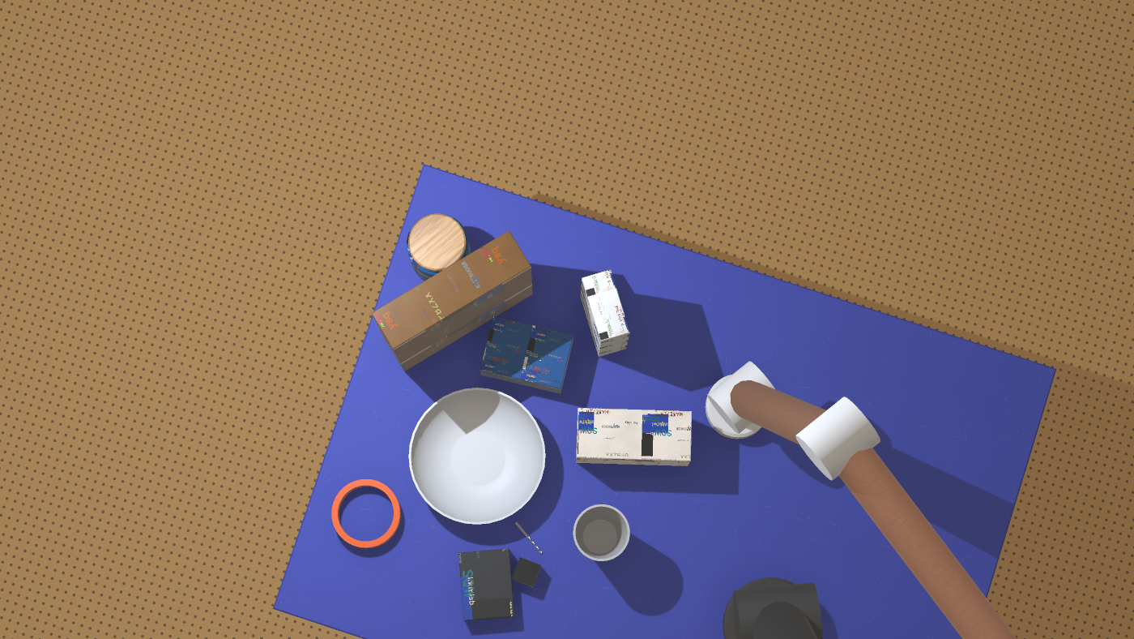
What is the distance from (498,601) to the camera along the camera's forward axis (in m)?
3.584

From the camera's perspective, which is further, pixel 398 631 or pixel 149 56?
pixel 149 56

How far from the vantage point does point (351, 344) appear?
427.1 cm

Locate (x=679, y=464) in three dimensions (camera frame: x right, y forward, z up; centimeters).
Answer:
(15.2, 361.0, -19.6)

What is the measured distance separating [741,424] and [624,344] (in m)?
0.215

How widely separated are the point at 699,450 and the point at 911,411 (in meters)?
0.296

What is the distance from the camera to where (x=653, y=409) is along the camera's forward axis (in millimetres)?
3650

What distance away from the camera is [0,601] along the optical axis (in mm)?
4215

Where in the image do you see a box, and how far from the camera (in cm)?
(526,354), 359.0 cm

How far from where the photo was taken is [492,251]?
3.413 metres

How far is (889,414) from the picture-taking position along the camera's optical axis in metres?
3.651

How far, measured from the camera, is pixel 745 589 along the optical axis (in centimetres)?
358.4

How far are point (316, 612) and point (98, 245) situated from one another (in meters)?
0.948

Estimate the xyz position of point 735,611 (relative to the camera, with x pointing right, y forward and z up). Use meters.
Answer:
(0.221, 3.499, -0.383)

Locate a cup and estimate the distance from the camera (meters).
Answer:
(601, 532), 3.624 meters

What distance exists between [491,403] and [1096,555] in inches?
45.43

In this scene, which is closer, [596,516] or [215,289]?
[596,516]

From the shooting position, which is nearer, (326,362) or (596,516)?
(596,516)

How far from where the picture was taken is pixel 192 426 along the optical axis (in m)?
4.252
